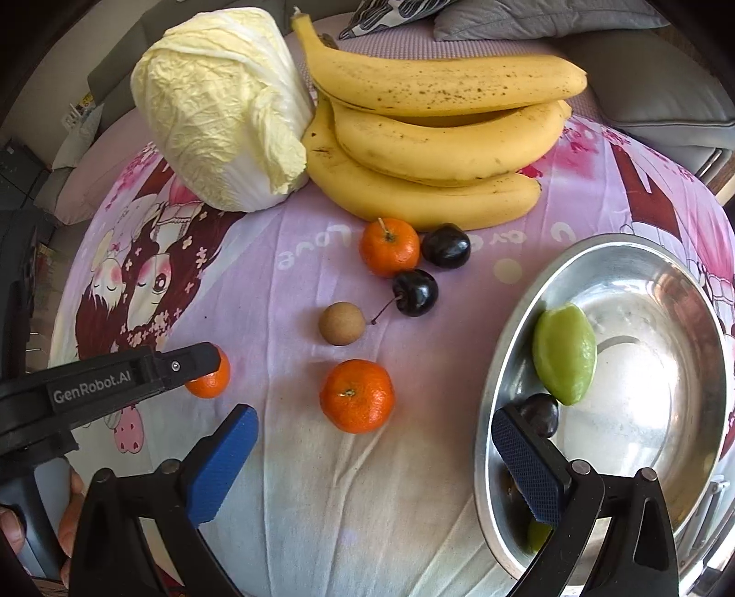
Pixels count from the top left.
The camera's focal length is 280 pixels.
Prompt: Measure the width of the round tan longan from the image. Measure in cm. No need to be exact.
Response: 3 cm.

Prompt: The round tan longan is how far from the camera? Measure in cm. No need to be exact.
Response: 16 cm.

